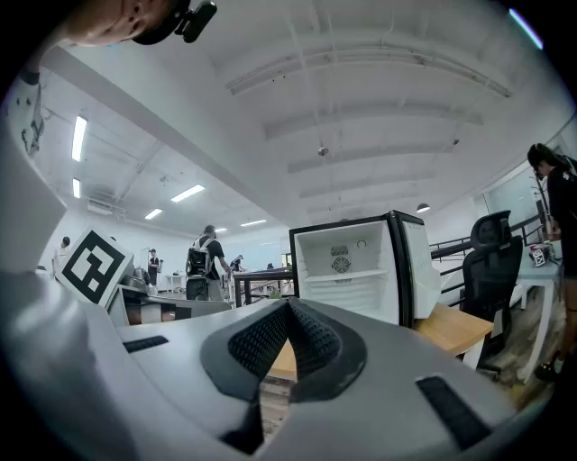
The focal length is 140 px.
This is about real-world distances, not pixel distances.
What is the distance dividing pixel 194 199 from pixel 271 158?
9.664ft

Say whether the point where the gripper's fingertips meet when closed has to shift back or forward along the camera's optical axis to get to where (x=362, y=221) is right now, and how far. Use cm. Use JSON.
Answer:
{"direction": "forward", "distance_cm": 37.5}

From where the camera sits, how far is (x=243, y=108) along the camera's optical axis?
1.730 meters

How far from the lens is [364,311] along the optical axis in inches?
21.70

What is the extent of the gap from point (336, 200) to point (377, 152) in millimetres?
2057

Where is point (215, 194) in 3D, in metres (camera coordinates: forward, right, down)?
(3.791, -2.275, -1.103)

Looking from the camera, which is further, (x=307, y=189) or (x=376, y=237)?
(x=307, y=189)

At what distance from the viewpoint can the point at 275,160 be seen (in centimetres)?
289.6

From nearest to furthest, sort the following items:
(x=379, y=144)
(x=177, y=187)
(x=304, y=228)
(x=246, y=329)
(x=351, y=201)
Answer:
1. (x=246, y=329)
2. (x=304, y=228)
3. (x=379, y=144)
4. (x=177, y=187)
5. (x=351, y=201)

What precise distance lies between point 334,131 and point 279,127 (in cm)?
106.3

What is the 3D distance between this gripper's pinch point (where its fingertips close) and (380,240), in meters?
0.565

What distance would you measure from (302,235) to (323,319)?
477 millimetres

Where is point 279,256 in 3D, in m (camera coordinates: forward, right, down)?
(5.183, -0.370, 1.009)

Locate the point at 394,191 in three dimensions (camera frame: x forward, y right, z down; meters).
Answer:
(3.866, 3.555, -1.317)

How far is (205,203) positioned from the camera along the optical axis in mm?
4096

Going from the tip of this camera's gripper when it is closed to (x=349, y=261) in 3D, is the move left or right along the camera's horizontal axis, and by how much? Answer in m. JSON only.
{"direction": "right", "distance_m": 0.307}

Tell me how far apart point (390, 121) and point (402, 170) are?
1.799 meters

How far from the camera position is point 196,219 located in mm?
5003

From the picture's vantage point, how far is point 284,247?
5271mm

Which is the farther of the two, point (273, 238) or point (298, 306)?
point (273, 238)

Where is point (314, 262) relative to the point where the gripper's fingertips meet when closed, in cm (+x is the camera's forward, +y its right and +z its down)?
(58.7, 13.5, 11.6)

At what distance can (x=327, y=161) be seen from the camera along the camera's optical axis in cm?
302.7

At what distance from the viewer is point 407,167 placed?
9.748 ft

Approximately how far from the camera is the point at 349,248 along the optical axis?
2.163 feet

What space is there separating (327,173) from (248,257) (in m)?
4.277

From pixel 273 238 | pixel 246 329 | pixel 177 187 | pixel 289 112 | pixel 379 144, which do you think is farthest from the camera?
pixel 273 238

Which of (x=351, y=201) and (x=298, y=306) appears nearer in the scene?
(x=298, y=306)
